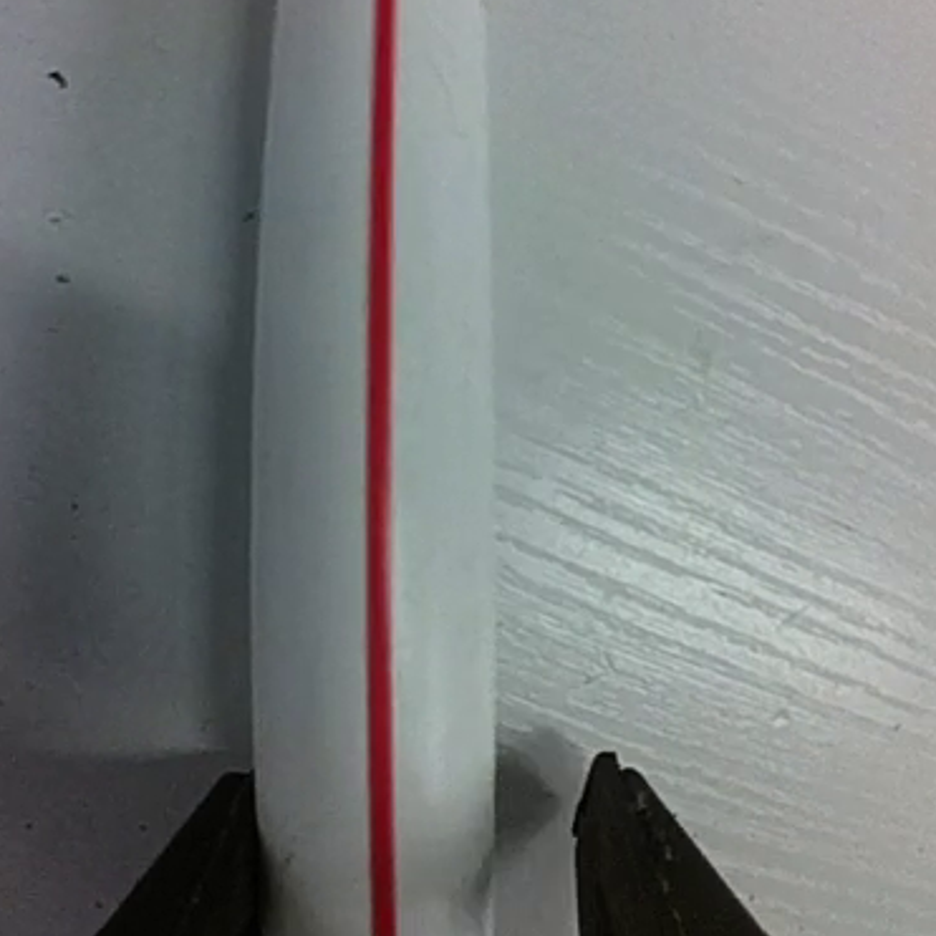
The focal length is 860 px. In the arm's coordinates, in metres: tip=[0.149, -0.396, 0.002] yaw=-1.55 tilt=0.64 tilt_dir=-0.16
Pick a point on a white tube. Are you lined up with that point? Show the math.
White tube: pixel (314, 737)
Going straight down, the gripper lands at: (443, 802)
Offset right in the picture ≈ -0.015 m
Offset up in the picture ≈ 0.011 m
Picture right, in the arm's axes = (cos(yaw), sin(yaw)) = (cos(-1.55), sin(-1.55)) = (0.021, -1.000)
Picture up, in the arm's axes = (-sin(yaw), cos(yaw)) = (1.000, 0.021)
Move = offset right × picture right + offset up × picture up = -0.015 × (0.021, -1.000) + 0.011 × (1.000, 0.021) = (0.011, 0.015) m
New position = tip + move = (0.149, -0.396) + (0.011, 0.015) = (0.160, -0.381) m
Distance to move = √(0.011² + 0.015²) = 0.019 m
Lined up (within 0.02 m)? 0.019 < 0.02, so yes
